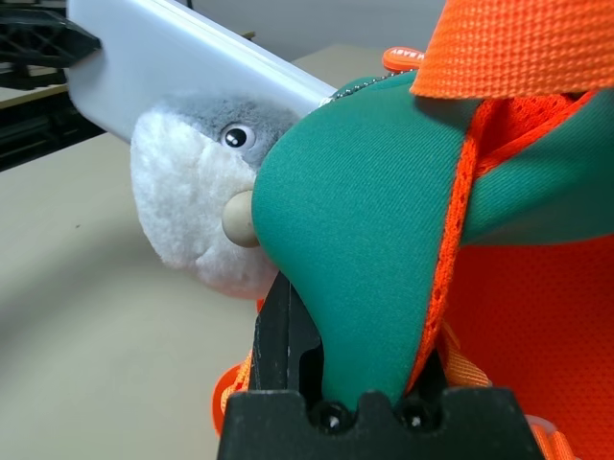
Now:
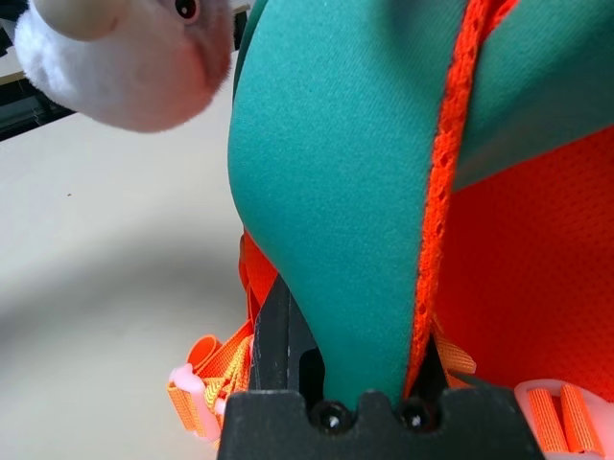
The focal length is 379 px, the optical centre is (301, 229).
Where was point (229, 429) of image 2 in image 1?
on the gripper
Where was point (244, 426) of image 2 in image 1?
on the gripper
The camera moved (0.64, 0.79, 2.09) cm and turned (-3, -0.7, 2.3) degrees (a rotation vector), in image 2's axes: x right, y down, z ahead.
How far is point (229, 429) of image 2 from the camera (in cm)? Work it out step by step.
In image 1: it moves with the camera, so can't triangulate
Depth ≈ 5.7 cm
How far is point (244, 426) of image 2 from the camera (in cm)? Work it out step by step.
In image 1: it moves with the camera, so can't triangulate
Depth ≈ 5.7 cm
